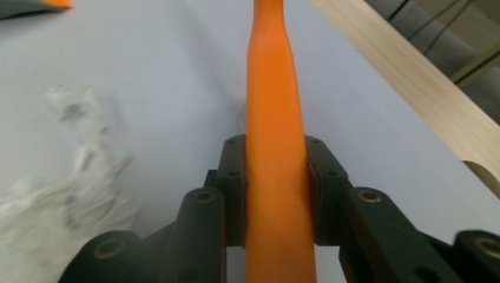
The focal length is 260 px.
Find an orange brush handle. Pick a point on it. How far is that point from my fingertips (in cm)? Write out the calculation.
Where the fingertips would meet: at (269, 160), depth ≈ 11.2 cm
Orange brush handle: at (280, 242), depth ≈ 7.6 cm
Forward = object depth - fingertip depth = 7.6 - 11.2 = -3.6 cm
Right of the fingertips ≈ 0.0 cm
Down from the fingertips ≈ 2.2 cm
Total distance = sqrt(forward^2 + right^2 + down^2) = sqrt((-3.6)^2 + 0.0^2 + 2.2^2) = 4.2 cm
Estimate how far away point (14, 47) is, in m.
0.167
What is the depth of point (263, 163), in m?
0.087
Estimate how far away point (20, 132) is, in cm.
14.3
